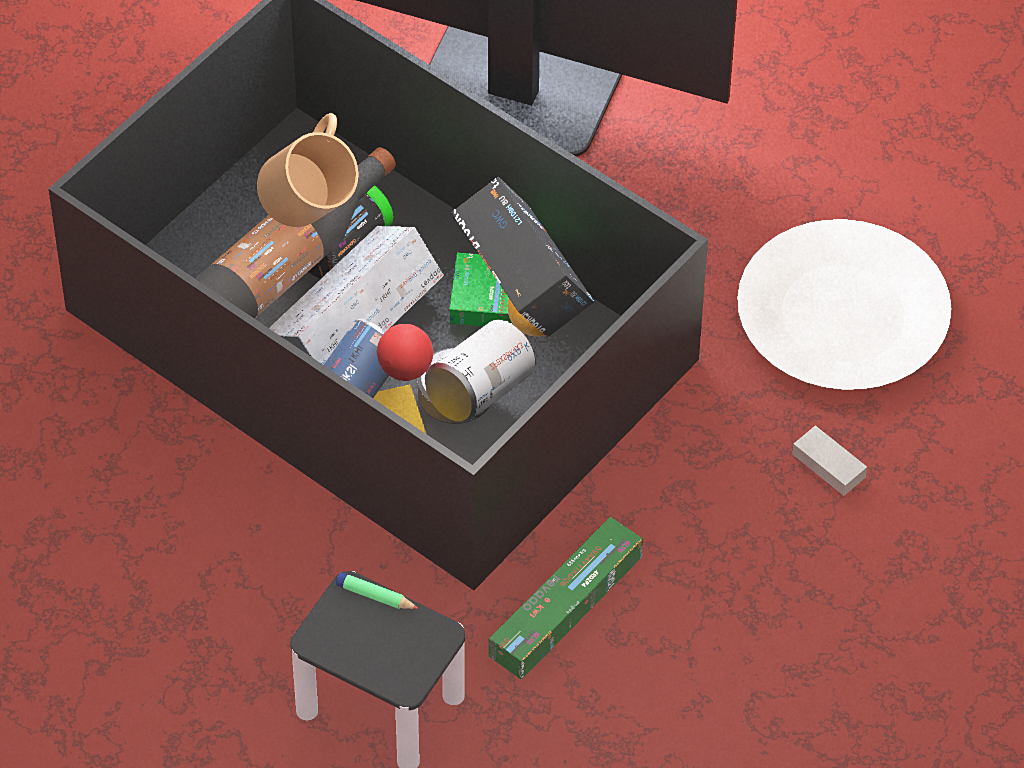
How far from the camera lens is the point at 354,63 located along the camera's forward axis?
445.3 centimetres

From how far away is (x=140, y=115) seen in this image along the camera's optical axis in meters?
4.318

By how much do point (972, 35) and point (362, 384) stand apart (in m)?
0.932

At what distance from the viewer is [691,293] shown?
4268mm

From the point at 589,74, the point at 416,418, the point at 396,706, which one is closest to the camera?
the point at 396,706

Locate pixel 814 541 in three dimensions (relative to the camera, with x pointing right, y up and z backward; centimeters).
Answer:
(33.0, -17.2, -425.5)

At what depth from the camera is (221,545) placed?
424.7 centimetres

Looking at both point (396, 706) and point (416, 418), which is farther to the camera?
point (416, 418)

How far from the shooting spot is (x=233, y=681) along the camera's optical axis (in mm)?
4146

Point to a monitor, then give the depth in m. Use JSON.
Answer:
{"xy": [577, 54], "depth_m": 4.543}

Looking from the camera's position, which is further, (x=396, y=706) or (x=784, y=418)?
(x=784, y=418)

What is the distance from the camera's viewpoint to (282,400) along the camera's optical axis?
166.09 inches

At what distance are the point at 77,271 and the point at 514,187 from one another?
499 millimetres

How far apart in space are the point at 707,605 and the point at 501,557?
0.229 m

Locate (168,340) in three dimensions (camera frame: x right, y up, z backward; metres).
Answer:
(-0.379, 0.048, -4.308)

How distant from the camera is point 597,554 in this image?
4.199 meters

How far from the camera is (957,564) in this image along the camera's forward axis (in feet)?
13.907

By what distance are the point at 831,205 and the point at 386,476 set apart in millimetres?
691
